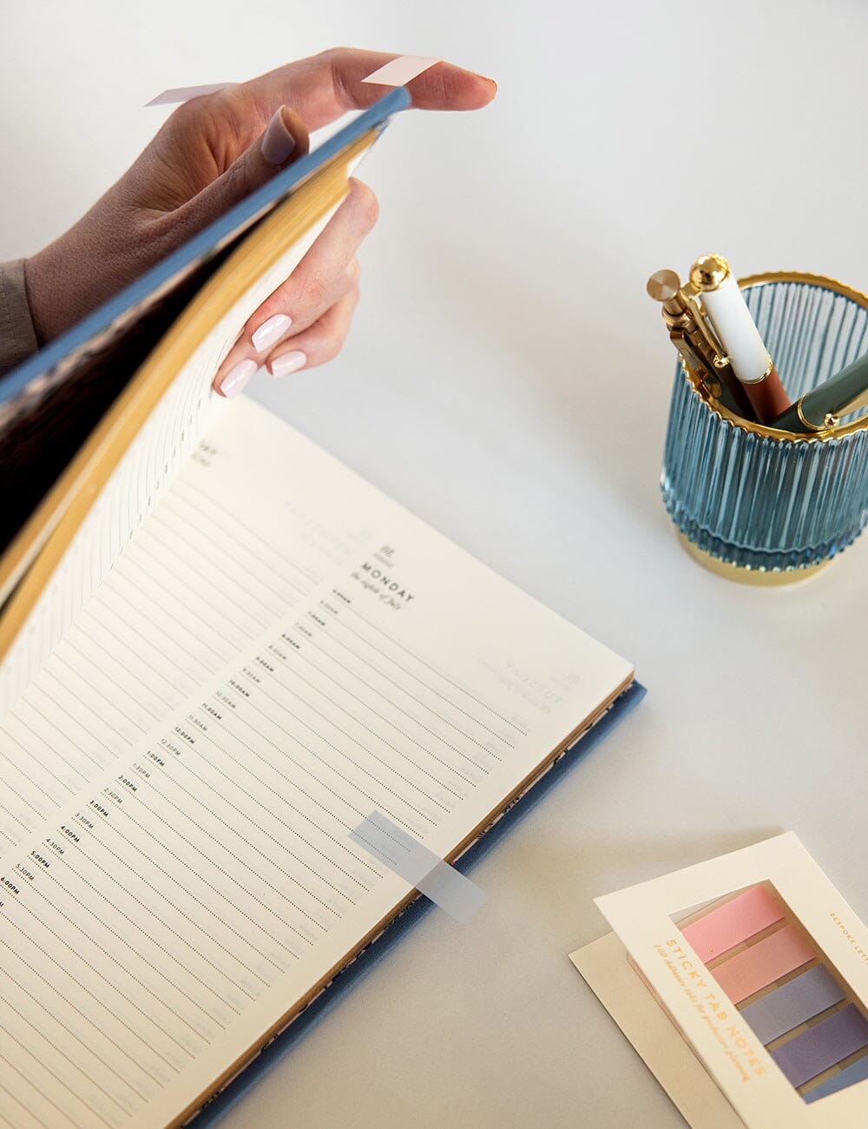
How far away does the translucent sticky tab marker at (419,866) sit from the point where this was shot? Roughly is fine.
about 59 cm
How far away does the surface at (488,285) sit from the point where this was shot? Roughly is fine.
about 74 cm
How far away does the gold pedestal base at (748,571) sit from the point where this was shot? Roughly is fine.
about 65 cm
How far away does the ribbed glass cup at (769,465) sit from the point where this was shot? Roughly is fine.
about 61 cm
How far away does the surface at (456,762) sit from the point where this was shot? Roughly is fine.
about 61 cm
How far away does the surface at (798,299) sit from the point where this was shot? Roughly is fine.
about 64 cm
